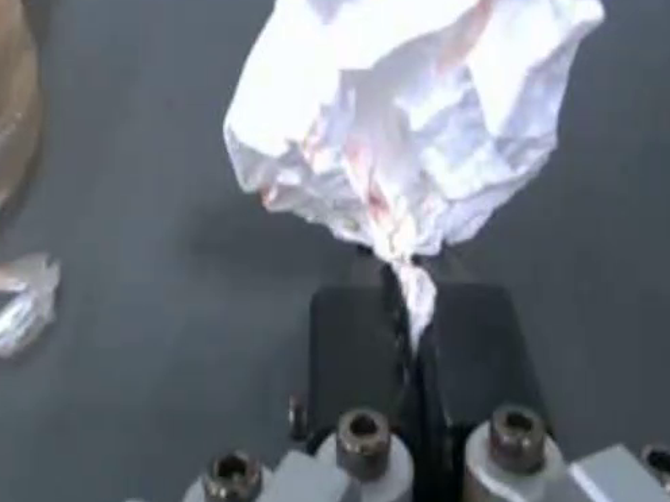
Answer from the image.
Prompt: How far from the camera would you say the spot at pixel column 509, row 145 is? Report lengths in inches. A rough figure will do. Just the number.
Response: 5

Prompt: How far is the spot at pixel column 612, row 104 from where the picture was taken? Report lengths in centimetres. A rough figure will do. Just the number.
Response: 16

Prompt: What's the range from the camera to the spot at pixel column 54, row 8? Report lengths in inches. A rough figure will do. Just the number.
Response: 7

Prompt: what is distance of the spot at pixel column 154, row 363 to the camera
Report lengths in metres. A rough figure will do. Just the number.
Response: 0.13

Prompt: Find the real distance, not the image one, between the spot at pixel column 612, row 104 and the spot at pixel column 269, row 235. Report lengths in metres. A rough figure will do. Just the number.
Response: 0.08

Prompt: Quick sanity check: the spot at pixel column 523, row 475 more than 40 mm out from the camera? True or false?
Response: True.

